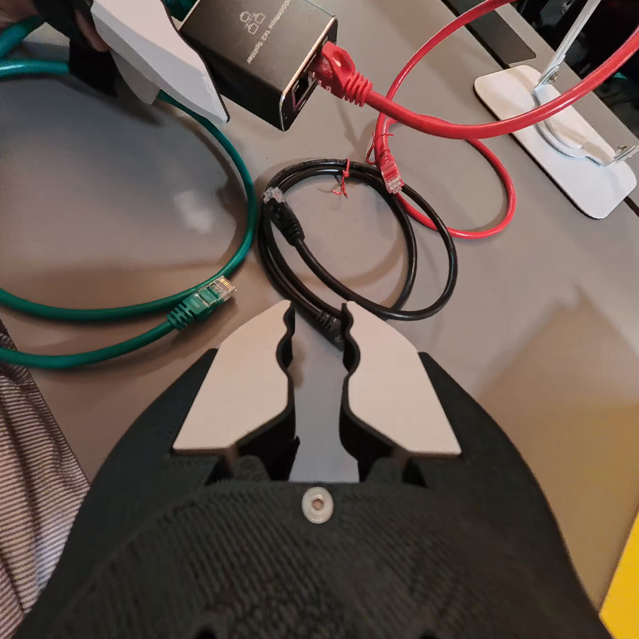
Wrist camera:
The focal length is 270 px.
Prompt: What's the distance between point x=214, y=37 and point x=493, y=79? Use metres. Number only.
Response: 0.393

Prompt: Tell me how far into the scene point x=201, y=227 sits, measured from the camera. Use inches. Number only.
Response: 6.9

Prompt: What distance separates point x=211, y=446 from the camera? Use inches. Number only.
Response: 2.5

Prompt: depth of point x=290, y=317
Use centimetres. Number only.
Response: 11.8

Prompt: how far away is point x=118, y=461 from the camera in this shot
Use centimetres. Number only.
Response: 6.0

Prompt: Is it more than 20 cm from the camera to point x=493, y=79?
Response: Yes

